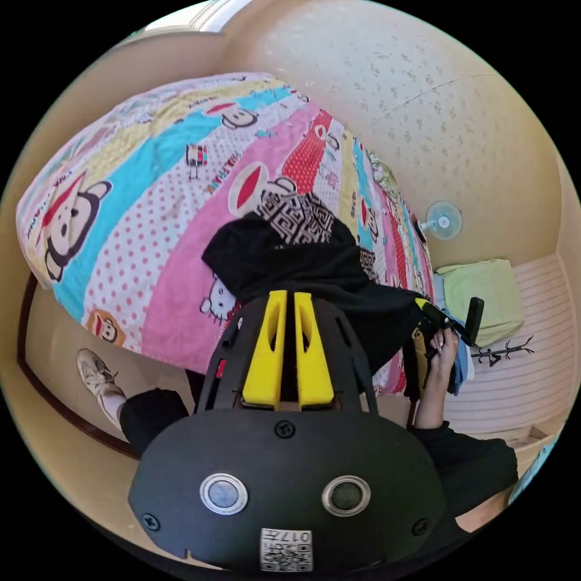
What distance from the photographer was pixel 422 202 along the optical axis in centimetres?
118.6

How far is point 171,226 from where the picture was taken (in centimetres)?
22.0

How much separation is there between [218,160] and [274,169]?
0.495 ft

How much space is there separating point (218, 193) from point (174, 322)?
0.841ft

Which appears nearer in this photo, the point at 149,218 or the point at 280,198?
the point at 149,218

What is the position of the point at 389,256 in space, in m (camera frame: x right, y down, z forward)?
(0.436, -0.190, 0.688)

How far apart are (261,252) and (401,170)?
1551mm

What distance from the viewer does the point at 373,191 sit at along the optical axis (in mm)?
767

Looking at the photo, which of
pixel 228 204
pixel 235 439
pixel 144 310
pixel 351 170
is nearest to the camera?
pixel 235 439

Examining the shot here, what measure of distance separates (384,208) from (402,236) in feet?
0.736

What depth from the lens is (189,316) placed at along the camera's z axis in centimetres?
21.8

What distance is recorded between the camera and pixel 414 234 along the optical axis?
3.742 feet

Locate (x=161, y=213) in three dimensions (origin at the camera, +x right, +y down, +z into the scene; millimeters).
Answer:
(-218, -140, 210)

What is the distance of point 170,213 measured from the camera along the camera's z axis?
0.722 feet

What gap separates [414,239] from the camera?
3.585 feet

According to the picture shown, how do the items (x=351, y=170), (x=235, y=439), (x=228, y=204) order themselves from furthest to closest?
1. (x=351, y=170)
2. (x=228, y=204)
3. (x=235, y=439)

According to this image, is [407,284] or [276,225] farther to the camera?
[407,284]

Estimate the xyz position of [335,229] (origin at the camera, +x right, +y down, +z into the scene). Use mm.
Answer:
(115, -185, 432)

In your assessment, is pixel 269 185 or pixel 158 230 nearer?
pixel 158 230

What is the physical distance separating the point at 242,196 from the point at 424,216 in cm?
185.0

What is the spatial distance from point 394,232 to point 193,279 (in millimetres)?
963

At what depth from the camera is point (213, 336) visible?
234 mm

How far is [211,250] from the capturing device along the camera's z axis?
24.4 centimetres
